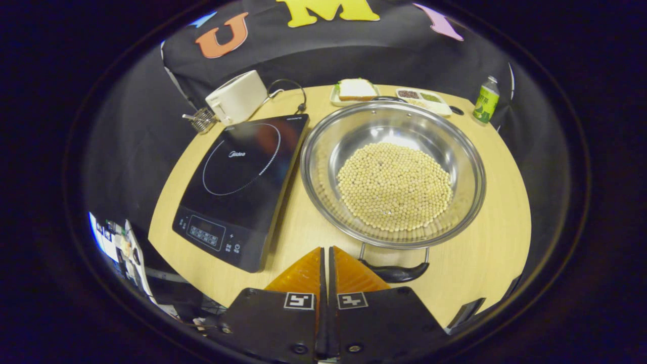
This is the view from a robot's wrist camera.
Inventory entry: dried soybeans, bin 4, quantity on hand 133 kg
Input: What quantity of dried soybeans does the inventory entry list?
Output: 133 kg
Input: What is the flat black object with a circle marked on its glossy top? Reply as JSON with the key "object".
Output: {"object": "induction cooktop"}
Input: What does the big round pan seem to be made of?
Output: It seems to be made of shiny metal, probably stainless steel.
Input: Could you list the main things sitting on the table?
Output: Cooktop, metal pan, toaster, bread, small tray, green bottle
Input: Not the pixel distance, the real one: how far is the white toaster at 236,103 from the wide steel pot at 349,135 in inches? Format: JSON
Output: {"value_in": 15}
